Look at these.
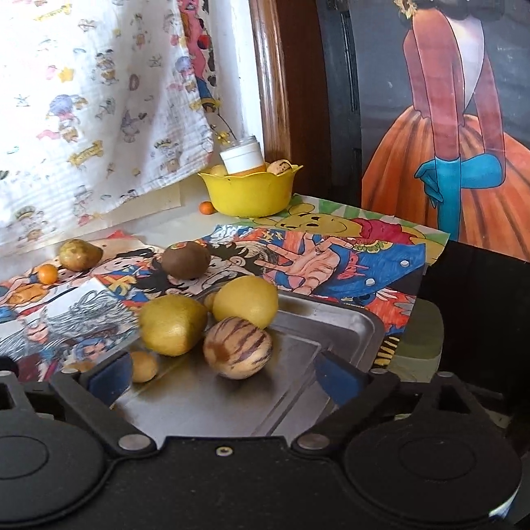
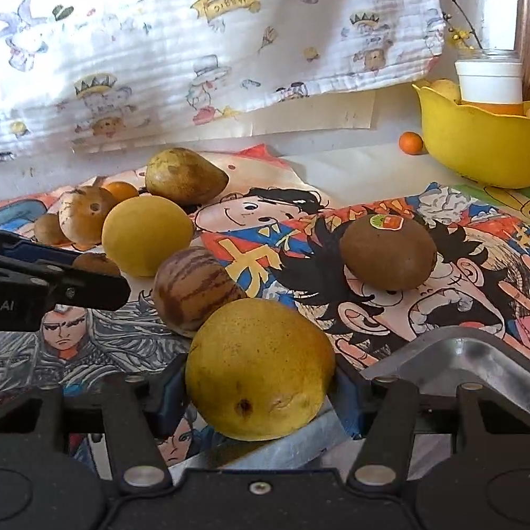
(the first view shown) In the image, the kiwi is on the left.
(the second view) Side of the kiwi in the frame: right.
